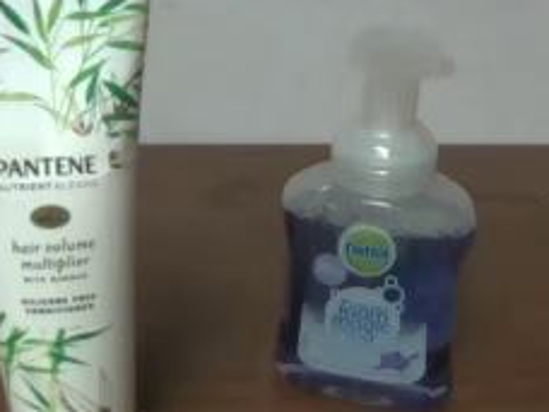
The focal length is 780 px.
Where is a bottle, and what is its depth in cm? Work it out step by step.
Position in the image: (379, 215)
Edges: (284, 216), (474, 222)
Apparent size = √((474 − 284)² + (222 − 216)²) = 190 px
Actual size ≈ 7.7 cm
Distance from the camera = focal length × actual size ÷ apparent size = 780 × 7.7 ÷ 190 = 31.6 cm
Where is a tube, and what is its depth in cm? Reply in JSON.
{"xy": [20, 1], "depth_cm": 22.8}
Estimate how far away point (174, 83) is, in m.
0.59
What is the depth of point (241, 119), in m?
0.60
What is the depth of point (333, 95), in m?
0.59
